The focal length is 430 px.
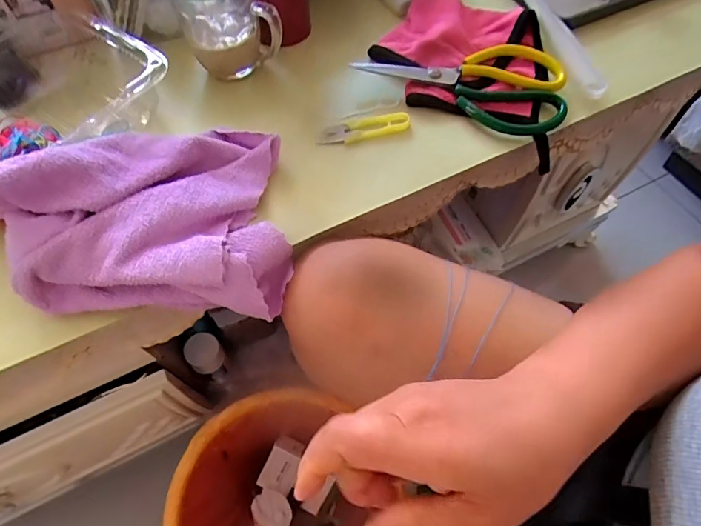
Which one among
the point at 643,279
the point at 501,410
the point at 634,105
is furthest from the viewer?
the point at 634,105

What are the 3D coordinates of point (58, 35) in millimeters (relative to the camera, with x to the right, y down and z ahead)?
(-325, -254, 483)

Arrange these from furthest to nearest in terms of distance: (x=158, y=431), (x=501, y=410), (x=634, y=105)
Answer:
(x=158, y=431) > (x=634, y=105) > (x=501, y=410)

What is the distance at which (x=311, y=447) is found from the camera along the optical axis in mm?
208

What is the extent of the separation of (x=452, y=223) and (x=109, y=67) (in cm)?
52.1

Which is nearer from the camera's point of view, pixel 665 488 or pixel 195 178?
pixel 665 488

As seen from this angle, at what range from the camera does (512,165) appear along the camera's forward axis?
0.451 m

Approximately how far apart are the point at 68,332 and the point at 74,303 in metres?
0.024

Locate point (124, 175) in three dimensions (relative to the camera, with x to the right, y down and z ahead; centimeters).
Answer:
(-17.9, -6.9, 34.3)

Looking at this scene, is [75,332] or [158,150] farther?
[158,150]

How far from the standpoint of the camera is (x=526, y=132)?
0.409 meters

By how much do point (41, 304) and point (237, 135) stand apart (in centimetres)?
21.0

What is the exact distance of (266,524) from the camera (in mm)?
584

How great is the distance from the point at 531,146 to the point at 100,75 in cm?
46.5

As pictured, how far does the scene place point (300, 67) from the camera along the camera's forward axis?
477mm

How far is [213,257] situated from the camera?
328 mm

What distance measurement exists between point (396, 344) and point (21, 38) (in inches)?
19.81

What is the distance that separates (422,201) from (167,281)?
238mm

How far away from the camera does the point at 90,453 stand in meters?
0.535

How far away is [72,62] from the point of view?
19.04 inches

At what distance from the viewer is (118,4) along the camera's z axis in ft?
1.485

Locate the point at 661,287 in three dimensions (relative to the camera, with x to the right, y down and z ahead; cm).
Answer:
(22.2, 1.8, 31.0)

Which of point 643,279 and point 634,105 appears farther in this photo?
point 634,105
